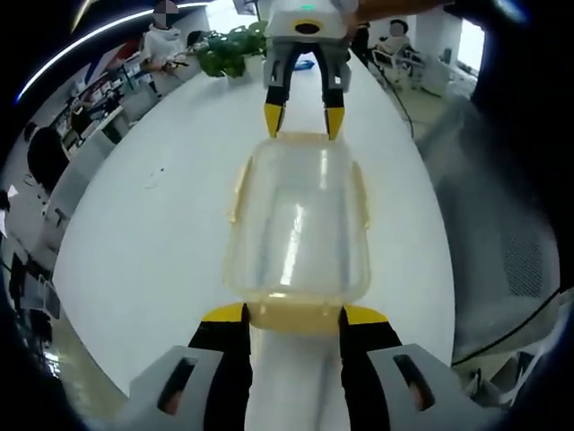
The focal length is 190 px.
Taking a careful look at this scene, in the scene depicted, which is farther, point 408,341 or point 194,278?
point 194,278

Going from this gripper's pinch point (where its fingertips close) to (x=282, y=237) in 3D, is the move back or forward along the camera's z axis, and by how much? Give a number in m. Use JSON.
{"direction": "forward", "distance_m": 0.083}

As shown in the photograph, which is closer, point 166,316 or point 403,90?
point 166,316

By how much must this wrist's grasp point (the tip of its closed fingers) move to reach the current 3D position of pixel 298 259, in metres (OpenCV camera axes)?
(0.008, -0.005, 0.070)

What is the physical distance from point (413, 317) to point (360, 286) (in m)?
0.090

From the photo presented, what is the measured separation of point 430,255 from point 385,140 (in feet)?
0.840

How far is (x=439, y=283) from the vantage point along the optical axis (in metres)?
0.193

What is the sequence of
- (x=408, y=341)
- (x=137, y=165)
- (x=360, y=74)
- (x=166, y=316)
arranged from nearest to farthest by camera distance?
(x=408, y=341) → (x=166, y=316) → (x=137, y=165) → (x=360, y=74)

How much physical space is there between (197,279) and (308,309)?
0.190m

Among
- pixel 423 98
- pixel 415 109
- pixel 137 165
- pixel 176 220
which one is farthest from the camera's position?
pixel 423 98

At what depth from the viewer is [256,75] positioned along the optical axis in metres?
0.610

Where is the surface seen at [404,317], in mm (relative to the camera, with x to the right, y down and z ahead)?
(138, 126, 180)

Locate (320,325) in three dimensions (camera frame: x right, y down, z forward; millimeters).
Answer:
(18, 71, 107)

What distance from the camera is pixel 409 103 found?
1966 mm

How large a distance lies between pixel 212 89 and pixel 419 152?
0.854 meters

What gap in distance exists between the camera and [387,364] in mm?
45

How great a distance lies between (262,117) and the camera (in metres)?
0.437

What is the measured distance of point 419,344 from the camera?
0.514 ft

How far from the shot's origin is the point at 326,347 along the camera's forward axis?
0.174 metres

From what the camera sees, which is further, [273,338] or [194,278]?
[194,278]

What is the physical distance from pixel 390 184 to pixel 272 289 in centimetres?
24.9

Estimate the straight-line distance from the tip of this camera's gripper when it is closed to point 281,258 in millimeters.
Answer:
72

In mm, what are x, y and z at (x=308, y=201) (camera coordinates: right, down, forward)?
(19, -17, 228)

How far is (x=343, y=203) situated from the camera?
0.230 m

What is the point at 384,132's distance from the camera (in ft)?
1.209

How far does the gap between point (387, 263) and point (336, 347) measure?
0.407ft

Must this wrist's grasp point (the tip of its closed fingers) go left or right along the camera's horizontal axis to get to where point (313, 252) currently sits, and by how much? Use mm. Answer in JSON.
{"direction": "right", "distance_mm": 24}
